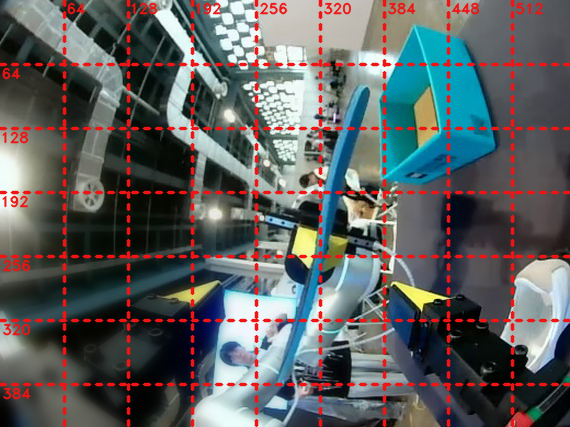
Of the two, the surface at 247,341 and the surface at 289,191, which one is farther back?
The surface at 289,191.
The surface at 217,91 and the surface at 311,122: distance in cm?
340 centimeters.
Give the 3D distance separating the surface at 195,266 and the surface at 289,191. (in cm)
410 centimeters.
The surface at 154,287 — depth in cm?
485 centimeters.
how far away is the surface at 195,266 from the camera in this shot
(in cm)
641 centimeters.
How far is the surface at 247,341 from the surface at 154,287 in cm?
435 centimeters.
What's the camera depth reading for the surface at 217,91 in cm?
642 centimeters.
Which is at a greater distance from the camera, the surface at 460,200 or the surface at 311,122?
The surface at 311,122.
